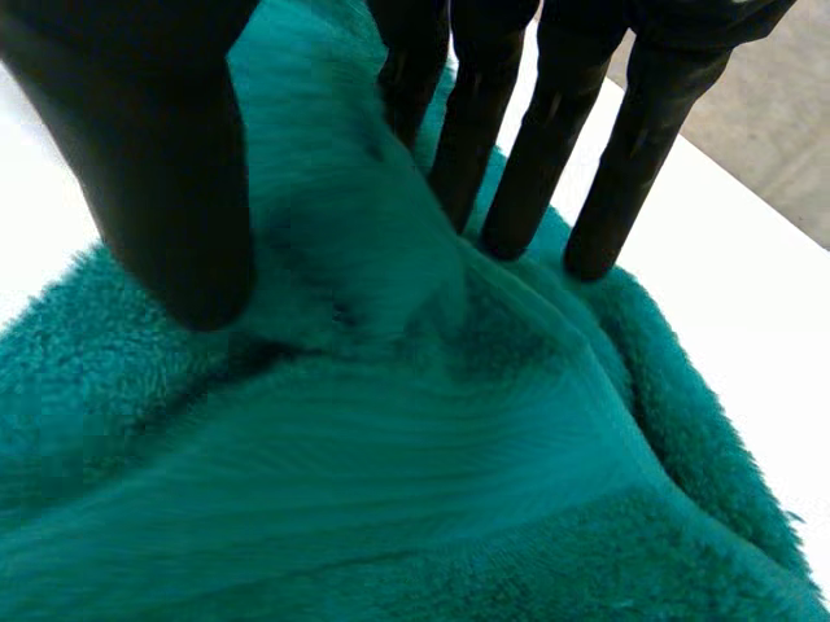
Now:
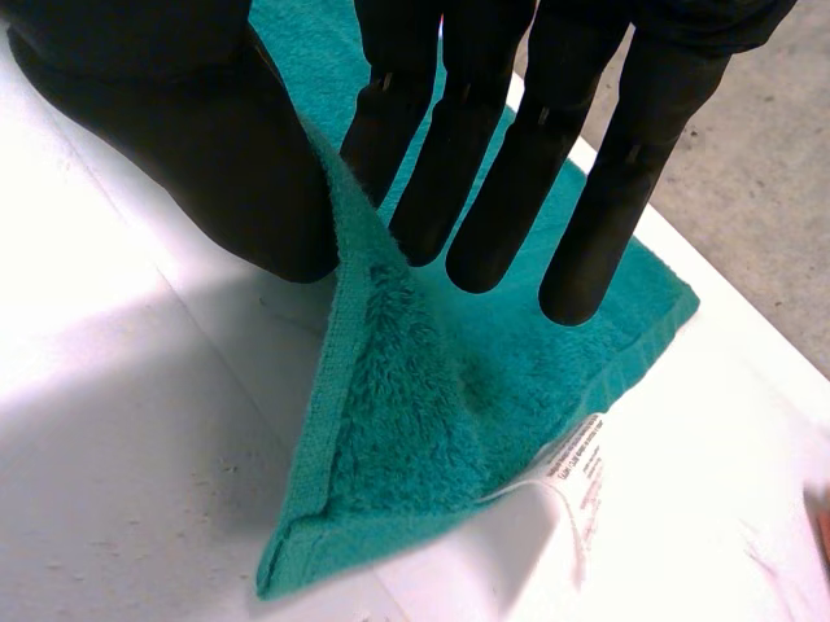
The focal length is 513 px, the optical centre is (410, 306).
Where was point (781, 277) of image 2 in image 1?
out of view
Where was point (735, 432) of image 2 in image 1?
out of view
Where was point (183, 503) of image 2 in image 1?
out of view
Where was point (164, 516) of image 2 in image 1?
out of view
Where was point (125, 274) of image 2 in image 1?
out of view
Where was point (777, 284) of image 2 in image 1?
out of view
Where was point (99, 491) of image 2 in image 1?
out of view
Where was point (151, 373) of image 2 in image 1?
out of view
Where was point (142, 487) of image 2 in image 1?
out of view
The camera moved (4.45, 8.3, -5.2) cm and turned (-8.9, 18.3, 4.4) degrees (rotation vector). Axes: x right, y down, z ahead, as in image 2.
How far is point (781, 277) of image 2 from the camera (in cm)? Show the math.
Match in image 1: out of view, so can't triangulate
Depth by eye ≈ 49.9 cm
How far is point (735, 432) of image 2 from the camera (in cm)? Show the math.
Match in image 1: out of view, so can't triangulate
Depth by eye ≈ 28.4 cm
